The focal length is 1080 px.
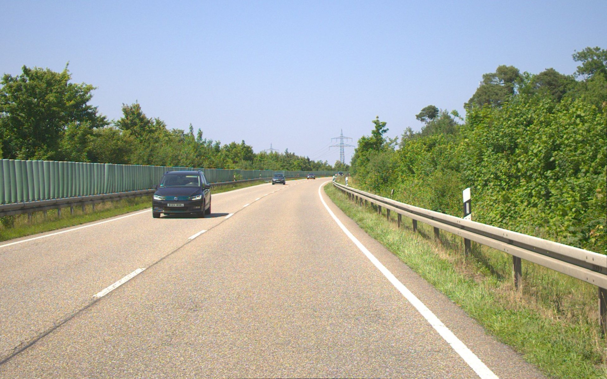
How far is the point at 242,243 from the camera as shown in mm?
23684

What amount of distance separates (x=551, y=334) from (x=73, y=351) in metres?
4.33

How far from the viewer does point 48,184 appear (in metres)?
33.2

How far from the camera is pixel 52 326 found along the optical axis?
10.7 metres

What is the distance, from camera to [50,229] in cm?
2863

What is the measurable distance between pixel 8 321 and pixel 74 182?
26042 millimetres

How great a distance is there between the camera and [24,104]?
4829 cm

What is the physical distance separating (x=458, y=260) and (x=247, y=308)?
7173 mm

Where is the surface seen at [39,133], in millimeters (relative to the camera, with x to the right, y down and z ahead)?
(-11994, -2373, 49652)

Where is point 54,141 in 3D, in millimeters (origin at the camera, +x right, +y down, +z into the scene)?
(-11382, -2051, 49876)

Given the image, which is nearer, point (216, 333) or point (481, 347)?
point (481, 347)

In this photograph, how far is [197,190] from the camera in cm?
3905

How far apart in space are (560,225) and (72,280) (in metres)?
12.8

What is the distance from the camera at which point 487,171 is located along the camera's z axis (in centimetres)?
3313

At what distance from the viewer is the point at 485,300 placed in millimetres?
12326

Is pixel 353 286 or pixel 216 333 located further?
pixel 353 286

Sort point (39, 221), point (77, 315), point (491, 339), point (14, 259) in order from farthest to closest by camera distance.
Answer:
1. point (39, 221)
2. point (14, 259)
3. point (77, 315)
4. point (491, 339)

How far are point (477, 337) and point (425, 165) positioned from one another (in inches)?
1733

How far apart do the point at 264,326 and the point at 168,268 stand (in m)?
6.69

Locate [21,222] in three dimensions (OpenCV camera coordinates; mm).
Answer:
(-7716, 1006, 29788)

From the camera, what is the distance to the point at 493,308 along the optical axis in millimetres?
11795

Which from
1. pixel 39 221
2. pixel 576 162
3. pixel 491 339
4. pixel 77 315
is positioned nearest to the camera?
pixel 491 339

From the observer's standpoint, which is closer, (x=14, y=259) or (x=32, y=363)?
(x=32, y=363)
